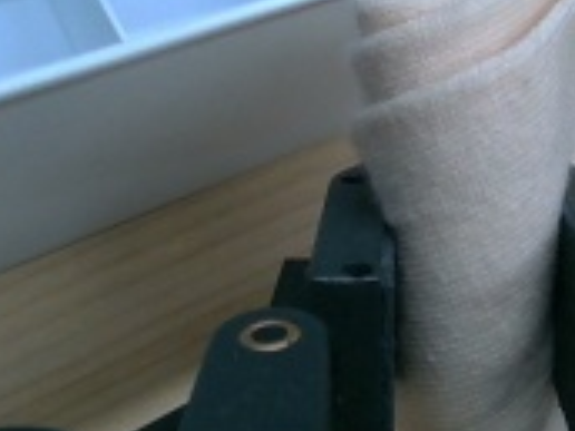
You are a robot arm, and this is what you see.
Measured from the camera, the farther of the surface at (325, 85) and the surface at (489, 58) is the surface at (325, 85).
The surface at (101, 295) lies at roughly 0.18 m from the camera.
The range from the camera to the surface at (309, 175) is 0.20 m.
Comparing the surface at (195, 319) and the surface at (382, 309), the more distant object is the surface at (195, 319).
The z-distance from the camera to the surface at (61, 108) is 0.12 m.
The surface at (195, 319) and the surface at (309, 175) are 0.05 m apart.
